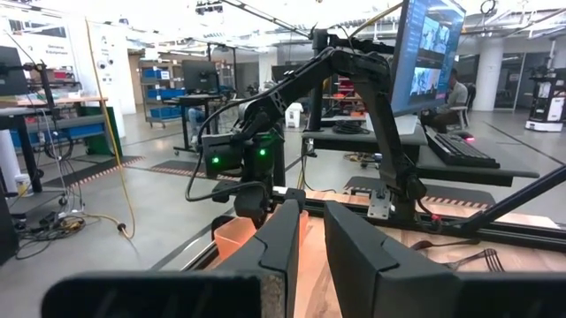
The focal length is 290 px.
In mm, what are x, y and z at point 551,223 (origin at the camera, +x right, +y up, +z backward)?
(635, -149, -677)

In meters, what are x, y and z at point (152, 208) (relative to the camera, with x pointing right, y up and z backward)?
(-1.306, -0.456, -2.800)

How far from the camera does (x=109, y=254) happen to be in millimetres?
2055

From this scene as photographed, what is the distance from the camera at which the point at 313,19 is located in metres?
5.320

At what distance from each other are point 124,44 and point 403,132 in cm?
605.1

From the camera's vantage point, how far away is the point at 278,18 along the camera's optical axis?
5363 mm

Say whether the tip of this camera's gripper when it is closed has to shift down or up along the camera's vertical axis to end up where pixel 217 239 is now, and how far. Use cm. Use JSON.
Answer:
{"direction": "down", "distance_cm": 13.0}

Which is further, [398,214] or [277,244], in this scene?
[398,214]

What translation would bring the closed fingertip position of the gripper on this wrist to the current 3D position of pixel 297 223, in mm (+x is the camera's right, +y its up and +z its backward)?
(-7, 1, 25)

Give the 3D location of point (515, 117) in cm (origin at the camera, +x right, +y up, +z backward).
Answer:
(432.0, 82.3, -532.8)

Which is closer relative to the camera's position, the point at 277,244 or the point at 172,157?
the point at 277,244

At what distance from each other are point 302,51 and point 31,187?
4.679 m

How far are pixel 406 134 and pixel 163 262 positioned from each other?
176.3 cm

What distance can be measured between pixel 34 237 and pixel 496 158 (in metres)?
3.061

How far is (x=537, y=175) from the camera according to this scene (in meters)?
0.868

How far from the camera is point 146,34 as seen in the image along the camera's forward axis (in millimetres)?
5556

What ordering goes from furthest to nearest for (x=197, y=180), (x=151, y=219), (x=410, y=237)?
(x=197, y=180)
(x=151, y=219)
(x=410, y=237)

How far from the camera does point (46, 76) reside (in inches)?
99.66

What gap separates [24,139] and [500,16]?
6979mm

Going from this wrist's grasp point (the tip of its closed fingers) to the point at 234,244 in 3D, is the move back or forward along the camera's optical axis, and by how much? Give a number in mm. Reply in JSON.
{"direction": "forward", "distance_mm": 421}

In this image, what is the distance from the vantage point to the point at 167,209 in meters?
2.757

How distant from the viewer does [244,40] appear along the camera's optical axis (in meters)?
5.599

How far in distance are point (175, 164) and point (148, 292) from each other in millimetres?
4360

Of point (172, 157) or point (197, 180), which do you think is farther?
point (172, 157)

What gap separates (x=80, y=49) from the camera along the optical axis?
4.771 meters

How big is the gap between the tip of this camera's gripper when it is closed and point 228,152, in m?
0.409

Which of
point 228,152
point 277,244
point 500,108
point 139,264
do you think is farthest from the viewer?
point 500,108
